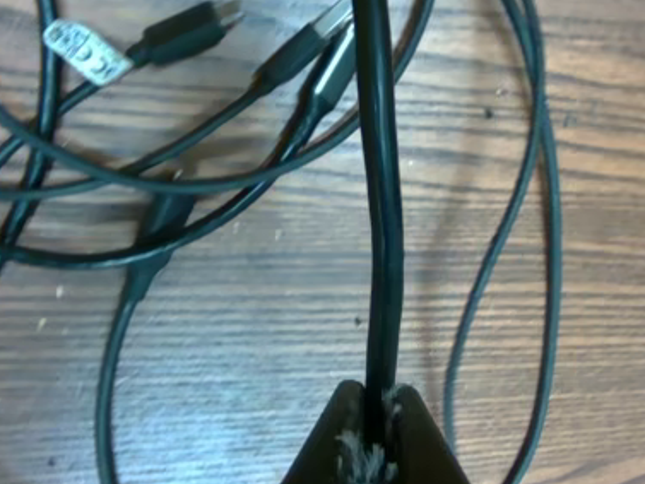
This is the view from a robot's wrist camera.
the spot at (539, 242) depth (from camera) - 19.3 cm.
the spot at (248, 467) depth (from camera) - 19.5 cm.
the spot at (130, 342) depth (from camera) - 17.9 cm.
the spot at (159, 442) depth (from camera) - 18.8 cm.
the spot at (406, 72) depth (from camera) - 17.2 cm.
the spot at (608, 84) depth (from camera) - 18.3 cm.
